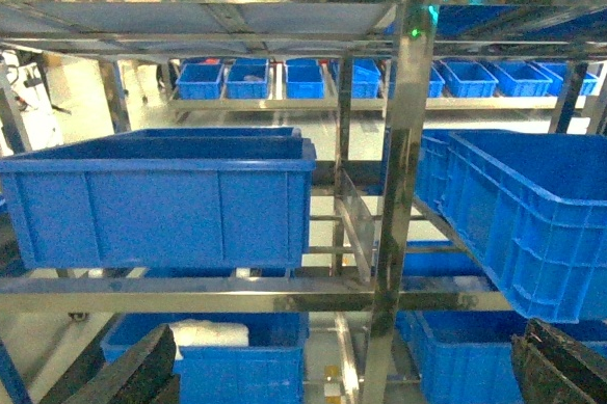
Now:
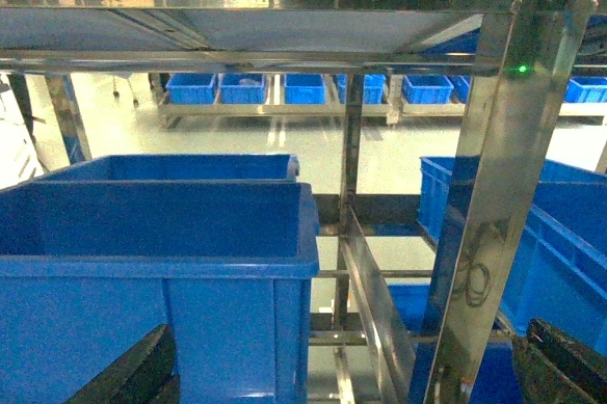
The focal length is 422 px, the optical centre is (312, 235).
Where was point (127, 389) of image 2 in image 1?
on the gripper
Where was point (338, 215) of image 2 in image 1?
[333, 178]
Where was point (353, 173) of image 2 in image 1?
[345, 147]
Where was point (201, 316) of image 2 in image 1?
[240, 200]
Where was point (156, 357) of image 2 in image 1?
on the gripper
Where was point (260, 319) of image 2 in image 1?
[278, 202]
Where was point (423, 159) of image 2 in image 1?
hidden
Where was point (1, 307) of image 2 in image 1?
[112, 196]
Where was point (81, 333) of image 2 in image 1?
[161, 215]
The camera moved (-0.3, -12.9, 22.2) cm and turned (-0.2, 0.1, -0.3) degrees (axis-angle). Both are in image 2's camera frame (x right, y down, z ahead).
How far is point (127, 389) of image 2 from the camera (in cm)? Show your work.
Same point in image 1: it moves with the camera, so can't triangulate
Estimated depth ≈ 7.7 cm
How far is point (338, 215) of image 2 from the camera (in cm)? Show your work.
Same point in image 1: (333, 178)
Lens distortion: small
Without the rotation = (333, 178) rotated by (0.2, -0.1, 0.3) degrees = (333, 177)
Disparity in y = 177 − 215 = -38 px
Pixels from centre = 177 − 235 = -58 px
Depth = (focal length × move down − pixels from centre × move ahead) / disparity = (422 × (-12.9) − (-58) × 22.2) / (-38) = (-5443.8 − (-1287.6)) / (-38) = -4156.2 / (-38) = 109.4 cm
